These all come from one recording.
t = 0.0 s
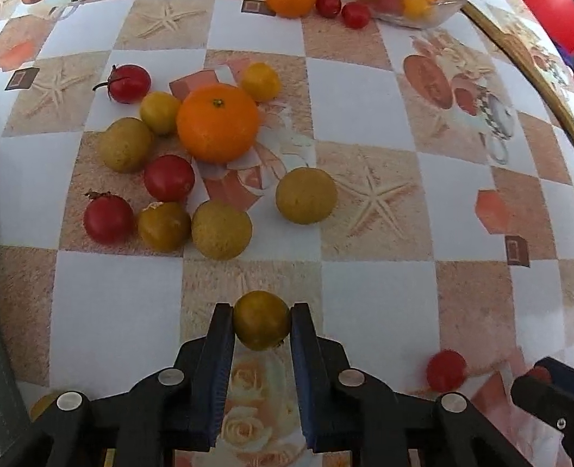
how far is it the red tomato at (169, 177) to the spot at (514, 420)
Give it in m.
about 0.239 metres

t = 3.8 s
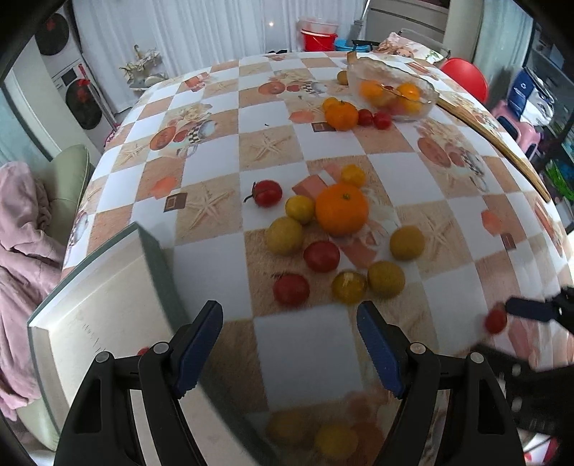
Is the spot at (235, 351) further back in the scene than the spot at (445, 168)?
no

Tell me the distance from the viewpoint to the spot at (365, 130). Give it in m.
about 0.217 metres

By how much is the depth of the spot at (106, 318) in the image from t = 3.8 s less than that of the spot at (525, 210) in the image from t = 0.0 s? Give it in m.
0.061 metres

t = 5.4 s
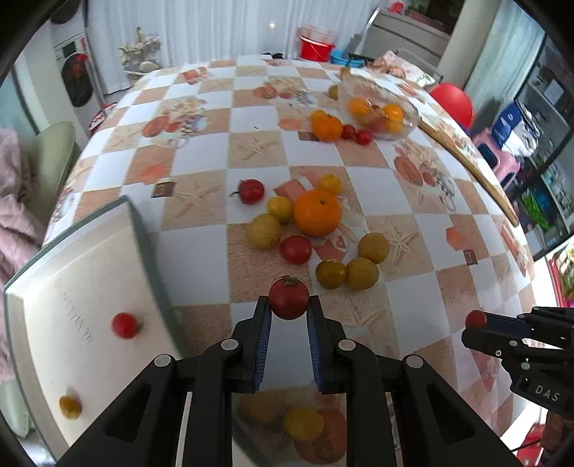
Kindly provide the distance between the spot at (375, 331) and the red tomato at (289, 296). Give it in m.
about 0.093 metres

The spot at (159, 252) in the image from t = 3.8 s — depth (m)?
about 0.159 metres

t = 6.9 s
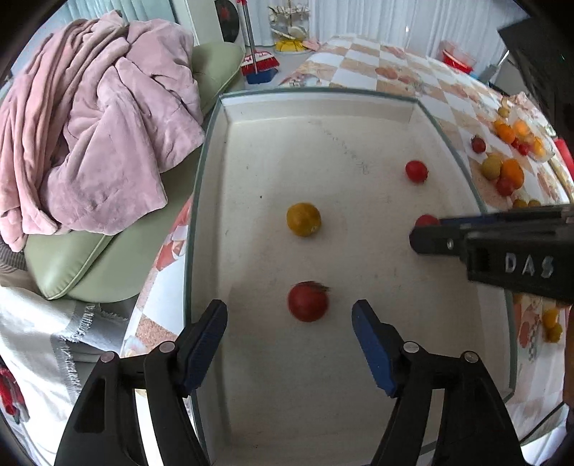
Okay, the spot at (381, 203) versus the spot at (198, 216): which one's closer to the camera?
the spot at (198, 216)

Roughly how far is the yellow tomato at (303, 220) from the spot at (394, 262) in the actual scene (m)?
about 0.068 metres

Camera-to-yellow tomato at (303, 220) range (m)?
about 0.134 metres

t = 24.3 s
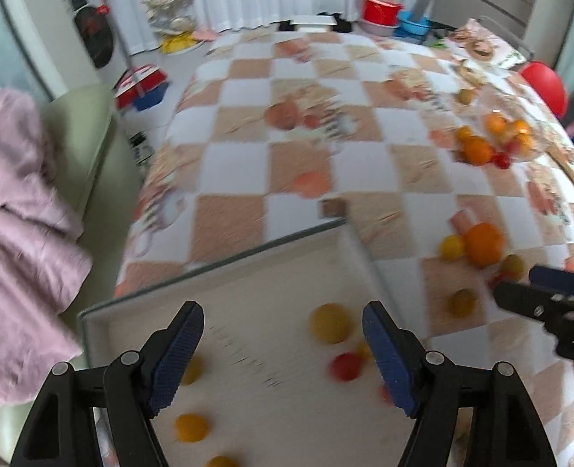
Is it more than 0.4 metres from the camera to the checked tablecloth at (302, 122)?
no

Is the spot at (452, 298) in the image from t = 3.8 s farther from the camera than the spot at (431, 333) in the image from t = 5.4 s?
no

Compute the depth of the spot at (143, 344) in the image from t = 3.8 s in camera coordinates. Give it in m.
about 0.127 metres

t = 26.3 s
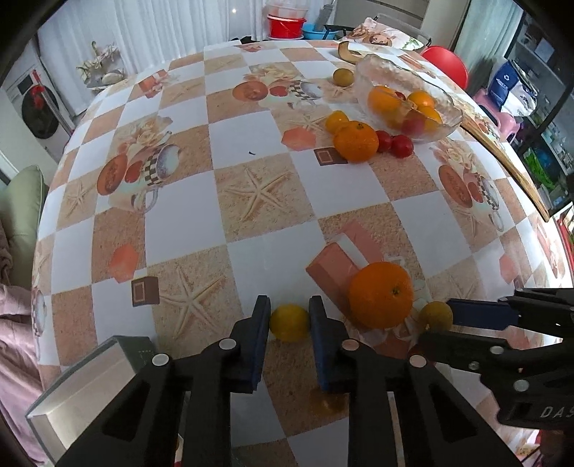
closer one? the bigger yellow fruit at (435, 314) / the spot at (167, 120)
the bigger yellow fruit at (435, 314)

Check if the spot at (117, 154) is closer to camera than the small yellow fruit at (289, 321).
no

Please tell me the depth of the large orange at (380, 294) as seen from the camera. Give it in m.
about 0.104 metres

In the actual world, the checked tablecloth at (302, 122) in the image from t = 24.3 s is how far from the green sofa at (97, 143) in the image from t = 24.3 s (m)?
about 0.534 metres

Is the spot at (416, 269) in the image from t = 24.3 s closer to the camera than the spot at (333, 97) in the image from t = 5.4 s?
yes

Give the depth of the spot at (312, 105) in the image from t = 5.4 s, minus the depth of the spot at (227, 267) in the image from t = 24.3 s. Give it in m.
0.117 metres

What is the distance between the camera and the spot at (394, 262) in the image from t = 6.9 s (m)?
about 0.138 metres

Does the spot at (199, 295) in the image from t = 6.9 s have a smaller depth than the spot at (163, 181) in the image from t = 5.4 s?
yes

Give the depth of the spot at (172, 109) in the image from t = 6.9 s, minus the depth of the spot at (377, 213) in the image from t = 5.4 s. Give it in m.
0.127 metres

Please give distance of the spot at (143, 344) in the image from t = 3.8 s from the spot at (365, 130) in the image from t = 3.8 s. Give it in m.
about 0.298 metres

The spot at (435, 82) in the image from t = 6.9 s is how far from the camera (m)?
about 0.263 metres

